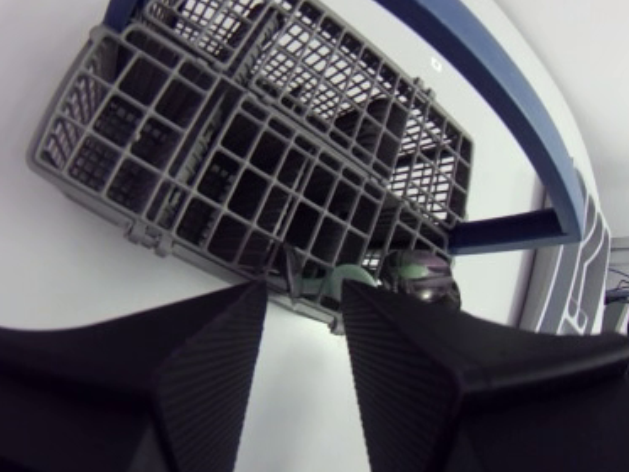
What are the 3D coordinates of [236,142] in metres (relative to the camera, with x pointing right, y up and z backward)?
(-0.034, 0.041, -0.162)

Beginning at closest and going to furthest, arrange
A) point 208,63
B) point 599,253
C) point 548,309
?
point 208,63 < point 548,309 < point 599,253

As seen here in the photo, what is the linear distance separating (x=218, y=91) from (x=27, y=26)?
191 mm

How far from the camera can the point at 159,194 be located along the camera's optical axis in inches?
5.44

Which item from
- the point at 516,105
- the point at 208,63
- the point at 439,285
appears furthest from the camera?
the point at 439,285

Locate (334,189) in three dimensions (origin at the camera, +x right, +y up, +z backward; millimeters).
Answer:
(9, 21, -176)

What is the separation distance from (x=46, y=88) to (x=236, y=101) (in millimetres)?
164

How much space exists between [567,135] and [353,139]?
2.300ft

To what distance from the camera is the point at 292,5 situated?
0.176m

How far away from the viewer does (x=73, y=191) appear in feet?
0.396

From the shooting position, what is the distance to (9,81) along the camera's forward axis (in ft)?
0.603

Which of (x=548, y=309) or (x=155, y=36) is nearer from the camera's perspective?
(x=155, y=36)

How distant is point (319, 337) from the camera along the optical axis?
0.314 m

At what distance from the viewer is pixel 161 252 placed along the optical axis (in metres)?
0.136

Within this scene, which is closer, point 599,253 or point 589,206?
point 589,206

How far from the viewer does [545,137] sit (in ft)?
0.342

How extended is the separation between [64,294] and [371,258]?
19.5 cm

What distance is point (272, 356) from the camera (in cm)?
29.0

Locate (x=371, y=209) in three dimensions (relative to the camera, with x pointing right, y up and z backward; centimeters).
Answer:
(2.9, 1.3, -19.1)

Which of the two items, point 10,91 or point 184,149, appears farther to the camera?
point 10,91

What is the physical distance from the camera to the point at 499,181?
0.472 metres

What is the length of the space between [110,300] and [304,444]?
0.668 ft

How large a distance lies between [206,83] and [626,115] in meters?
0.925
